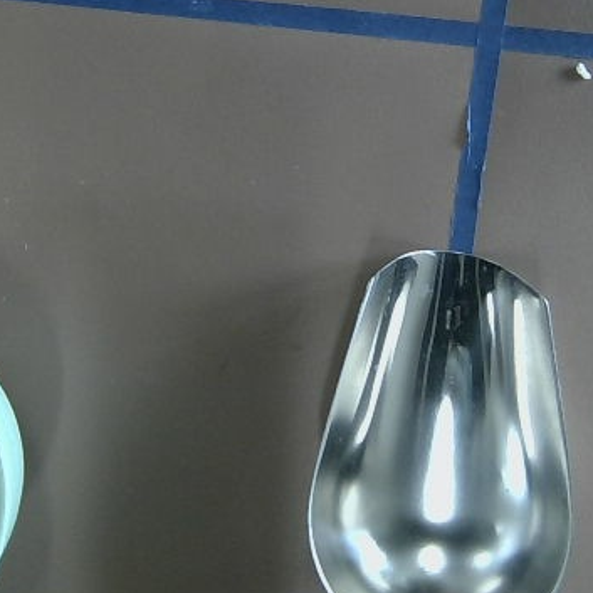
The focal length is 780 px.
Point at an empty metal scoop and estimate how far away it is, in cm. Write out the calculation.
Pixel: (446, 444)
Endpoints: (323, 440), (565, 440)
Size in the image = 565 - 323 = 242 px
True size ≈ 9.4 cm
Distance = focal length · true size / size in the image = 780 · 9.4 / 242 = 30.3 cm
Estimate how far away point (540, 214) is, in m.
0.32
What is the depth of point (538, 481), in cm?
29.6
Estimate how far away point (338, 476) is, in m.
0.30
